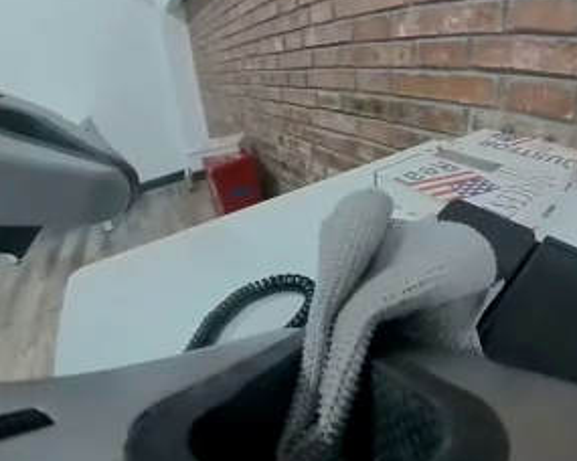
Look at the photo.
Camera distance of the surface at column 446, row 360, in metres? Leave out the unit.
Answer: 0.079
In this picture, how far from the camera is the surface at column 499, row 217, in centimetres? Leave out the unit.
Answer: 11.6
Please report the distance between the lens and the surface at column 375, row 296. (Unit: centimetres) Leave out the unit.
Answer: 9.0
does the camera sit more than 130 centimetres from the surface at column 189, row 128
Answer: Yes
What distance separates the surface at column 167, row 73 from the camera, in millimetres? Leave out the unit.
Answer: 2225
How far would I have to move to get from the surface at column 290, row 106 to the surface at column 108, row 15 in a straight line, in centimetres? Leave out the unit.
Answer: 203.7
